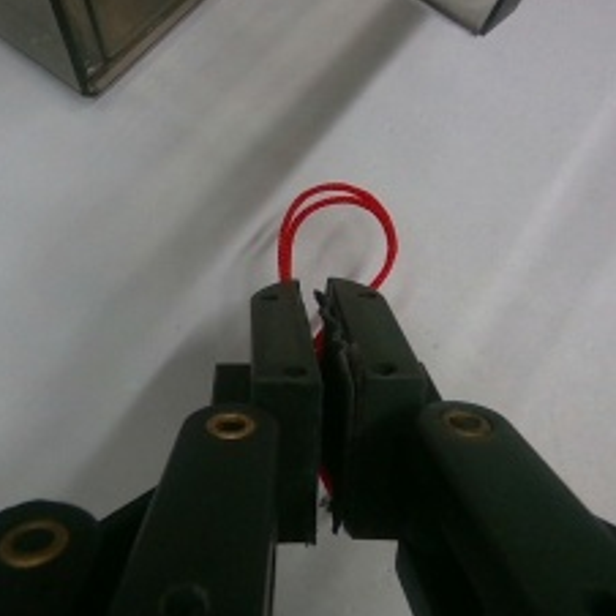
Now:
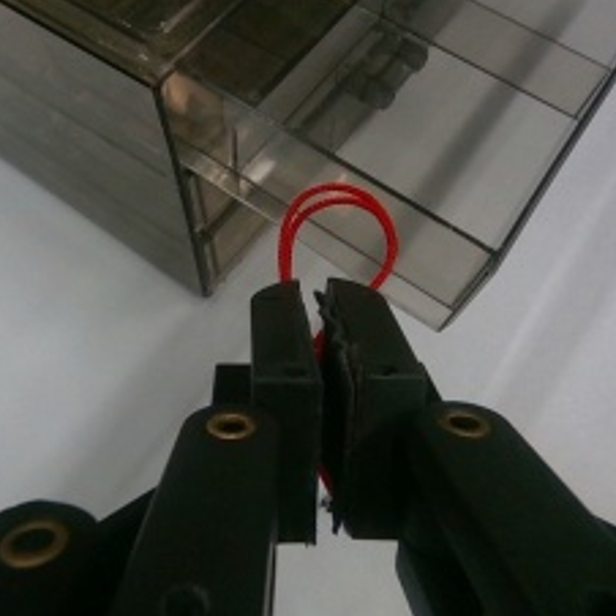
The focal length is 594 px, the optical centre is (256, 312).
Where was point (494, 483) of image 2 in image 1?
on the gripper
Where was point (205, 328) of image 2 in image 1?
[86, 145]
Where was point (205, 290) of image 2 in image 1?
[85, 82]
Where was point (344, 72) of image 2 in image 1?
out of view
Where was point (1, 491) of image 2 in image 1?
out of view
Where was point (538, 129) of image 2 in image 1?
out of view
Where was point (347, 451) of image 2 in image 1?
on the gripper
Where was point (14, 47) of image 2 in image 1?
out of view
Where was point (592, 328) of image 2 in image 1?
out of view
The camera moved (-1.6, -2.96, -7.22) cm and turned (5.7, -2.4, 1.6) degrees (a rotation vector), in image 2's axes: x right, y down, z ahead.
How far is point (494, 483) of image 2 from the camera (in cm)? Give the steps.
In image 1: it moves with the camera, so can't triangulate
Depth ≈ 5.9 cm
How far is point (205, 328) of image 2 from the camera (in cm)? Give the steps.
In image 1: (86, 145)
Lens distortion: small
Corrected for the turn = (86, 145) rotated by (-5.7, 2.4, -1.6) degrees = (112, 213)
Disparity in y = 213 - 328 = -115 px
Pixels from centre = 213 - 312 = -99 px
Depth = (focal length × move down - pixels from centre × move ahead) / disparity = (594 × (-2.96) - (-99) × (-7.22)) / (-115) = (-1758.24 - 714.78) / (-115) = -2473.02 / (-115) = 21.5 cm
